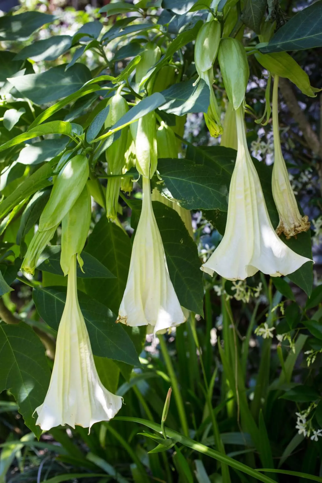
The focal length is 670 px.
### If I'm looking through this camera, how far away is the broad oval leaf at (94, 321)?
80.6 cm

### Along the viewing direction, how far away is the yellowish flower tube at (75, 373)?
72.5 cm

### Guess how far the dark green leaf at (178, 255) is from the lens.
84.6 cm

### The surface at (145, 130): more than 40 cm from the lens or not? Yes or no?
yes

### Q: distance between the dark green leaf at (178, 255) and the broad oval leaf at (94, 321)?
13.6 cm

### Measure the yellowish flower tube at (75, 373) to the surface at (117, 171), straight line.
23.5 cm

